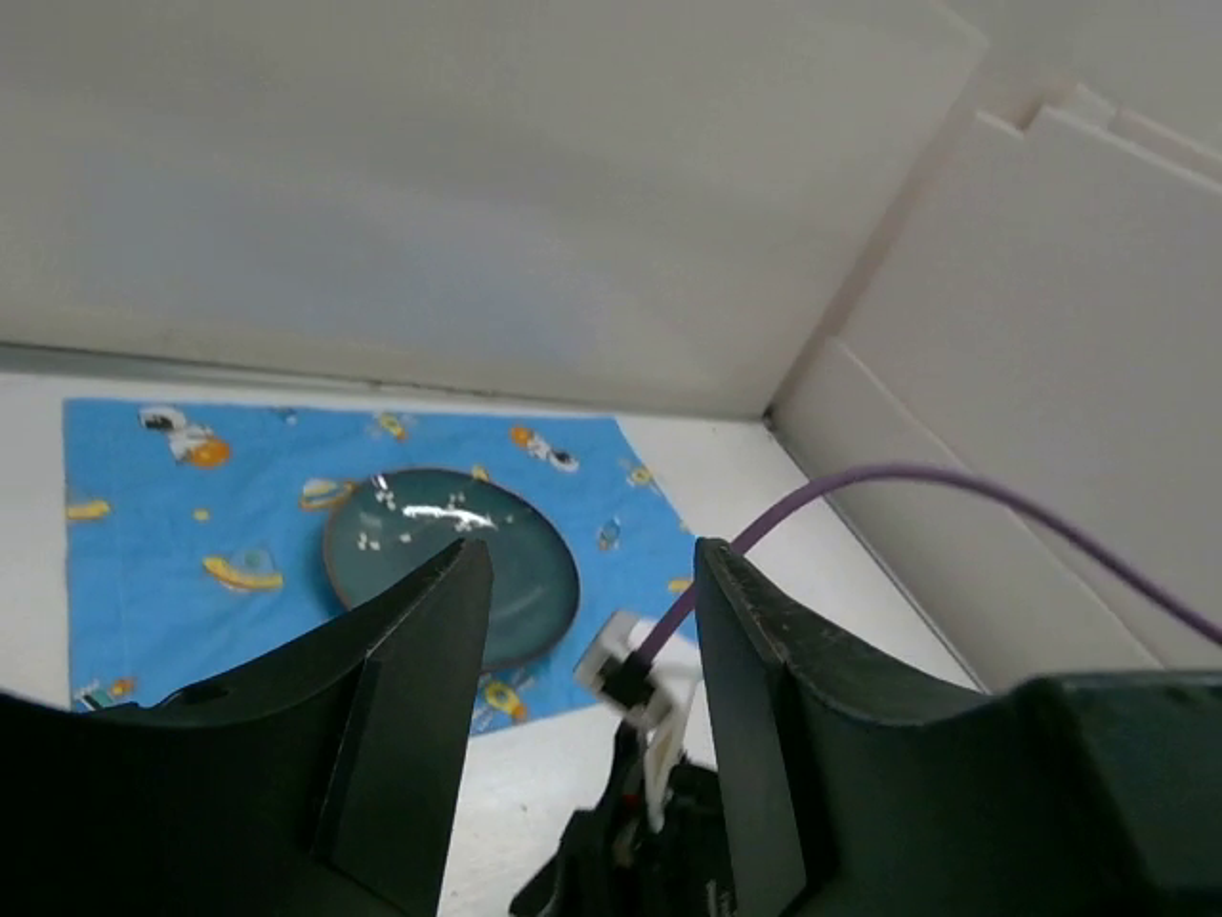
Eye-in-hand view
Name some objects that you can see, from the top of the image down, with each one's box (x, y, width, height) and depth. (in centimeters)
blue patterned cloth: [63, 399, 630, 335]; 55.4 cm
dark green plate: [325, 468, 255, 203]; 63.0 cm

